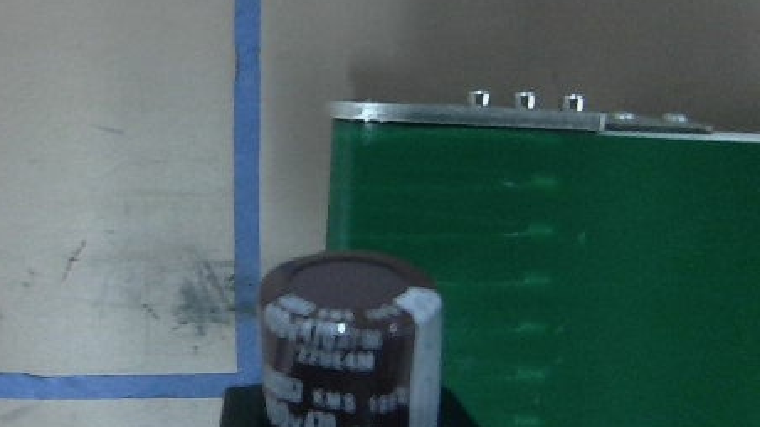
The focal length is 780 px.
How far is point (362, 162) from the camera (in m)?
0.237
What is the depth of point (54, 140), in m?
0.309
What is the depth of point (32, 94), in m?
0.308
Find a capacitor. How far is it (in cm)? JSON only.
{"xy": [352, 326], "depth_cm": 12.7}
